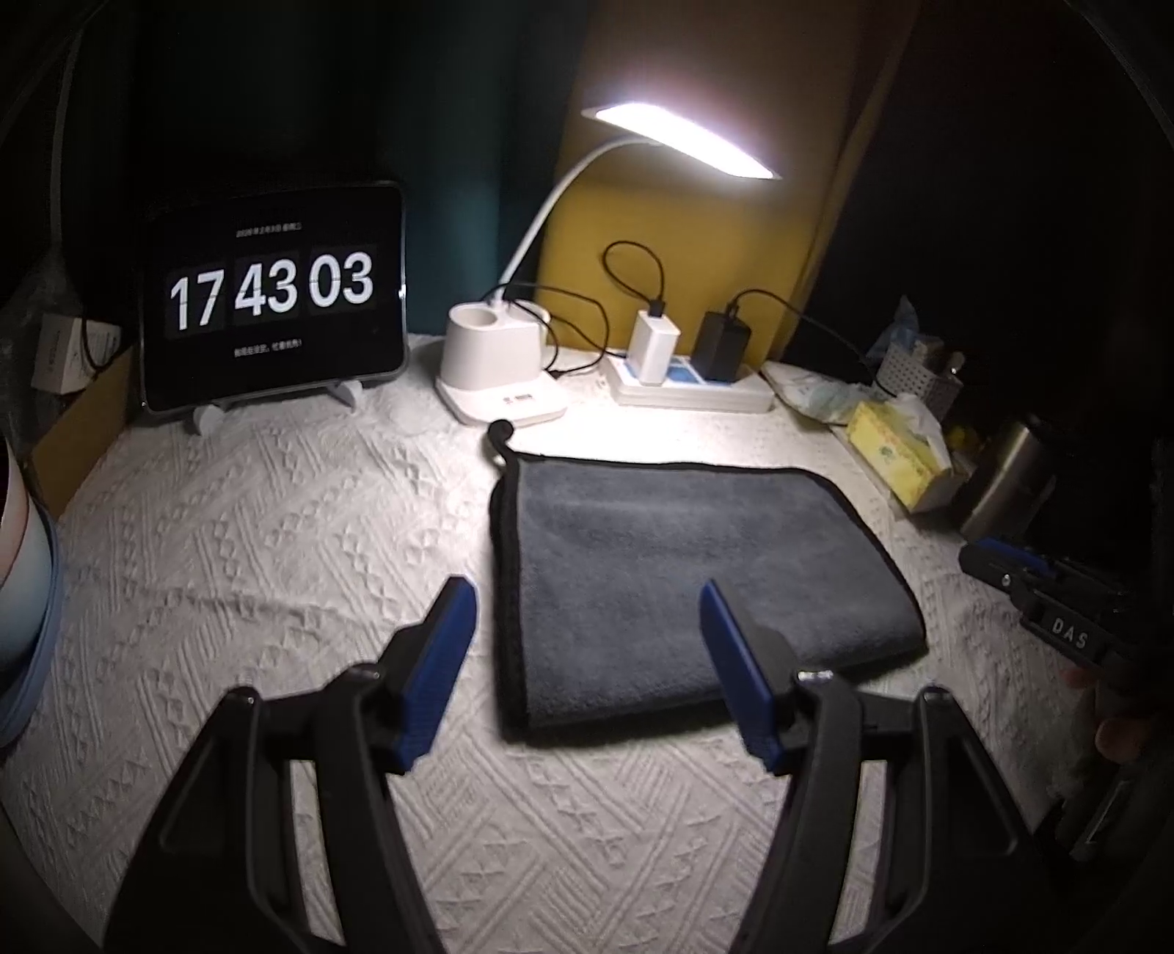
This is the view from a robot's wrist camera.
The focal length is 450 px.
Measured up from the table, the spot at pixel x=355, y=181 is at 170 mm.
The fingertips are 106 mm off the table.
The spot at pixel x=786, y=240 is 193 mm above the table.
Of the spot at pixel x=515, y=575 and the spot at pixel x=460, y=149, the spot at pixel x=460, y=149 is higher.
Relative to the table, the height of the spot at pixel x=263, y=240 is 129 mm.
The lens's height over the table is 215 mm.
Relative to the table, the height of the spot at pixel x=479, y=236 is 120 mm.
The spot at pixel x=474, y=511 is 0 mm above the table.
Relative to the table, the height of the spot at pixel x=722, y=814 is 0 mm.
